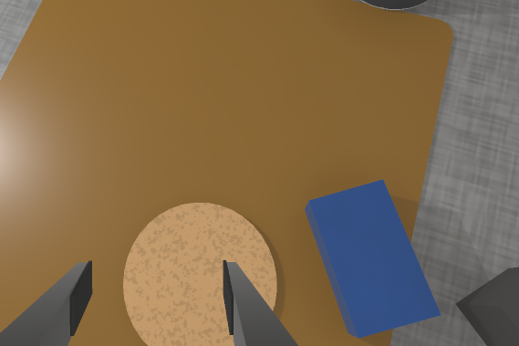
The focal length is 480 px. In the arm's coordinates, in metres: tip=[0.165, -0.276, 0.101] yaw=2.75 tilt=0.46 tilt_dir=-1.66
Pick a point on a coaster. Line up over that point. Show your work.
Coaster: at (192, 276)
Going straight down, the gripper lands at: (205, 284)
Offset right in the picture: about -0.008 m
Offset up in the picture: about 0.004 m
Picture right, in the arm's axes = (cos(yaw), sin(yaw)) = (cos(2.75), sin(2.75)) = (-0.924, 0.382)
Picture up, in the arm's axes = (-sin(yaw), cos(yaw)) = (-0.382, -0.924)
Move = offset right * picture right + offset up * picture up = -0.008 * (-0.924, 0.382) + 0.004 * (-0.382, -0.924) = (0.006, -0.007) m
Goal = tip + move = (0.165, -0.276) + (0.006, -0.007) = (0.171, -0.283) m
Distance to move = sqrt(0.006^2 + (-0.007)^2) = 0.009 m
Already lined up (within 0.02 m)? 0.009 < 0.02, so yes
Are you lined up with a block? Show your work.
Block: at (369, 260)
Going straight down, the gripper lands at: (205, 284)
Offset right in the picture: about 0.092 m
Offset up in the picture: about 0.011 m
Picture right, in the arm's axes = (cos(yaw), sin(yaw)) = (cos(2.75), sin(2.75)) = (-0.924, 0.382)
Picture up, in the arm's axes = (-sin(yaw), cos(yaw)) = (-0.382, -0.924)
Move = offset right * picture right + offset up * picture up = 0.092 * (-0.924, 0.382) + 0.011 * (-0.382, -0.924) = (-0.089, 0.025) m
Goal = tip + move = (0.165, -0.276) + (-0.089, 0.025) = (0.076, -0.251) m
Distance to move = sqrt((-0.089)^2 + 0.025^2) = 0.092 m
Lined up (within 0.02 m)? 0.092 >= 0.02, so no
